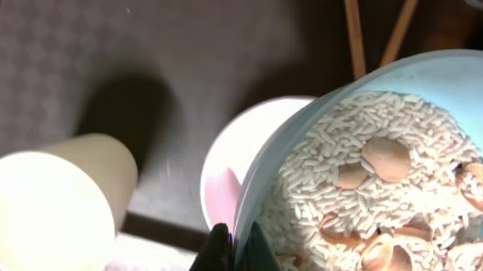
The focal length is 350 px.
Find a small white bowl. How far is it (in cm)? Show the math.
Position in the image: (248, 131)
Edges: (204, 215), (277, 98)
Size in pixels = √((277 − 204)² + (215 − 98)²) = 138 px
True size ≈ 8.6 cm
Depth = focal length × true size / size in pixels = 350 × 8.6 / 138 = 21.8 cm
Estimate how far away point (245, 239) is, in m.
0.084
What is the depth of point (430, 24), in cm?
23.6
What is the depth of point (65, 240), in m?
0.197
